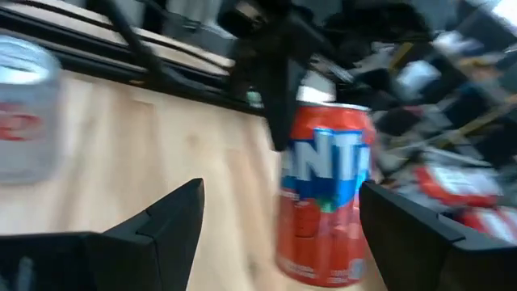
TCP approach distance the can seen at (29, 65) ... 10.5 cm
tool-frame planar gripper move to the can seen at (29, 65) ... left 18.3 cm, up 4.5 cm
